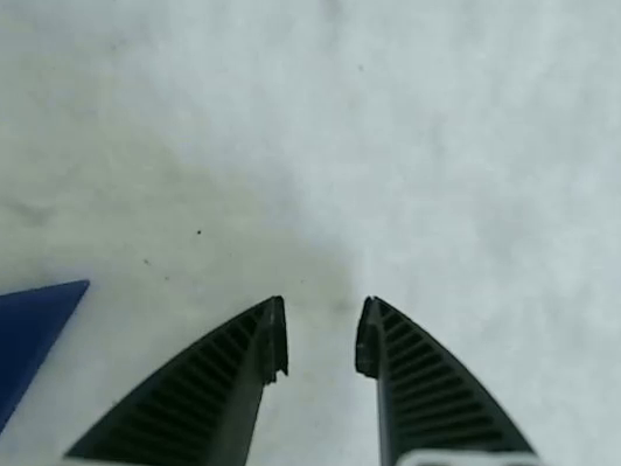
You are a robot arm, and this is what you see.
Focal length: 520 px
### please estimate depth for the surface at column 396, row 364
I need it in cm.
10.1 centimeters

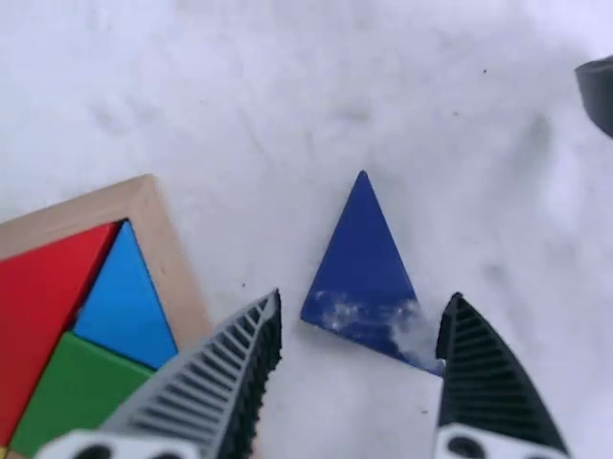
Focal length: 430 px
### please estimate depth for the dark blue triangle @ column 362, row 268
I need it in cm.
12.5 centimeters

